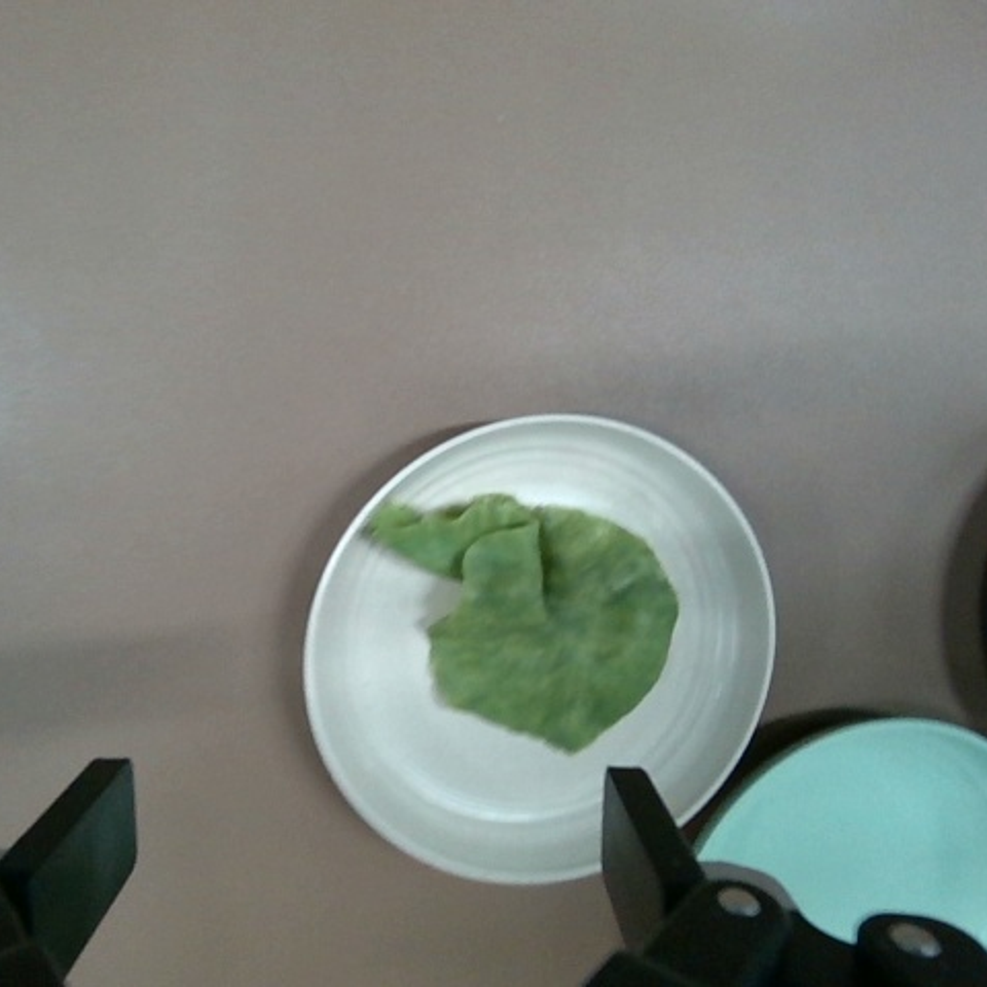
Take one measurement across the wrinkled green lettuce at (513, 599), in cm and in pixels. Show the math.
True size ≈ 9.3 cm
Opposite edges: (470, 711), (550, 506)
Size in pixels = √((550 − 470)² + (711 − 506)²) = 220 px
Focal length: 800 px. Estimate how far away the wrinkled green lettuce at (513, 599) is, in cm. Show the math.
Distance = focal length × true size ÷ size in pixels = 800 × 9.3 ÷ 220 = 33.8 cm
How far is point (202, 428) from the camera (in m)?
0.318
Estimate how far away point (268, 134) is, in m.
0.307
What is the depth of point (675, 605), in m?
0.344
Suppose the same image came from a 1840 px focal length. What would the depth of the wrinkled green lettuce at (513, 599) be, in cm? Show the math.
Distance = focal length × true size ÷ size in pixels = 1840 × 9.3 ÷ 220 = 77.8 cm
